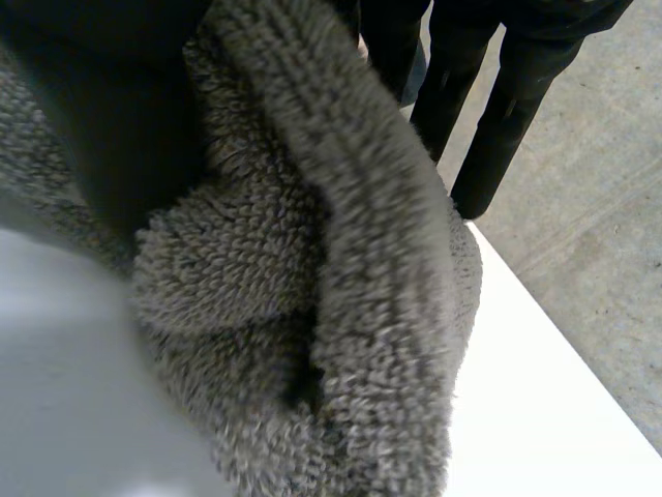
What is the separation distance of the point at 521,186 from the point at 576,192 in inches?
3.14

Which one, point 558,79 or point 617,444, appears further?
point 558,79

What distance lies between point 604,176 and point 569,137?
83 millimetres

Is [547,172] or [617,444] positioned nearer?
[617,444]

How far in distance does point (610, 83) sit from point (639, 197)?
0.181 metres

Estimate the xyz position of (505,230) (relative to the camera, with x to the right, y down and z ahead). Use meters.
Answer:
(0.293, -0.024, 0.670)

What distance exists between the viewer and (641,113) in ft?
1.885

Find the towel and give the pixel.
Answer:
(342, 310)

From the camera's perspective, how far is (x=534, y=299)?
2.048ft

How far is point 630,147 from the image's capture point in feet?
1.891

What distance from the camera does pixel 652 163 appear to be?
0.558 m

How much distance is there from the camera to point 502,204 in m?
0.679

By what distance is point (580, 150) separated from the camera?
0.616 metres

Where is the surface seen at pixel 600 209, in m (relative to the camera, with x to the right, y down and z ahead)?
(0.398, -0.052, 0.589)

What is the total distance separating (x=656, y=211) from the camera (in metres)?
0.548

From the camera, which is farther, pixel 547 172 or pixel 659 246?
pixel 547 172

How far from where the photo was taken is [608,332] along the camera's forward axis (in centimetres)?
56.0

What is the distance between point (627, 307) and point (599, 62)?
1.214ft
